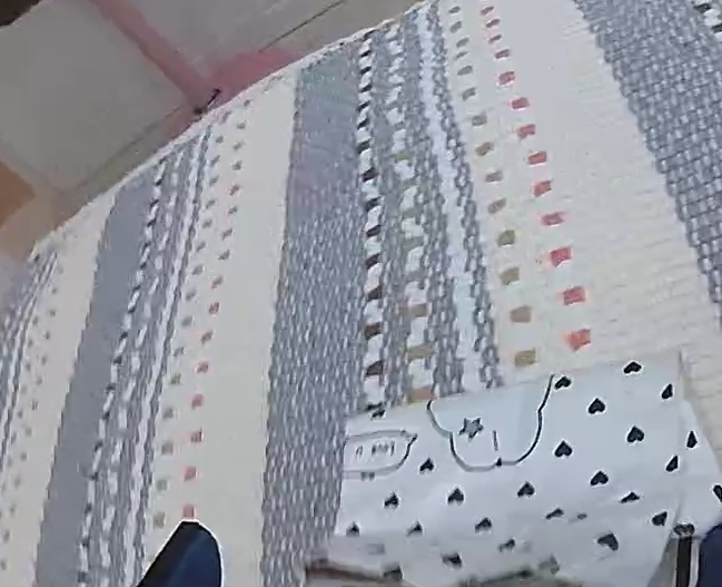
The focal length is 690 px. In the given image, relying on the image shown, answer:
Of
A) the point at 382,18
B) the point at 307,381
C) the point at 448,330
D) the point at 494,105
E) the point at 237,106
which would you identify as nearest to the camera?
the point at 448,330

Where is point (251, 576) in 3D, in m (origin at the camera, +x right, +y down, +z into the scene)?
(-0.029, 0.070, 0.162)

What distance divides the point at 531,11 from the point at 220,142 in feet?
0.498

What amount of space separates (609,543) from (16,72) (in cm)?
184.0

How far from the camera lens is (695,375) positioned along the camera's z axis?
0.124 metres

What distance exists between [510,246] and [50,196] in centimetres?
196.6

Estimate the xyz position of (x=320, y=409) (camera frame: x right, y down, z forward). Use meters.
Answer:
(-0.011, 0.030, 0.180)

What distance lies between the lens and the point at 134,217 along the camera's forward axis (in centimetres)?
32.4

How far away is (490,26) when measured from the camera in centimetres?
24.0

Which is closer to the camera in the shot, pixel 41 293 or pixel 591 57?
pixel 591 57

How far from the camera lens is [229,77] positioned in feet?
4.832

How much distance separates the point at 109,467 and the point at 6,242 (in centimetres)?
214.5

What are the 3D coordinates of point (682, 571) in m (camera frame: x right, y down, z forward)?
(0.056, 0.049, 0.104)

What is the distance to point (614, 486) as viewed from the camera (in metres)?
0.121

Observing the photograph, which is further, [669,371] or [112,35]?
[112,35]

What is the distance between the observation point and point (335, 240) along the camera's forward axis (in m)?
0.219

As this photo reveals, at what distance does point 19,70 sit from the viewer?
1554 mm

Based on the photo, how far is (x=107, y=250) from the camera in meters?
0.324

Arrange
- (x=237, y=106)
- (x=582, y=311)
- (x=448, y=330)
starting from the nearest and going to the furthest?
(x=582, y=311), (x=448, y=330), (x=237, y=106)

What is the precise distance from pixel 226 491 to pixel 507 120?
0.137 m

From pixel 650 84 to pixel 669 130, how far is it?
0.023 metres

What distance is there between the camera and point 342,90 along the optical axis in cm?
27.3

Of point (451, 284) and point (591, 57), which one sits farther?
point (591, 57)
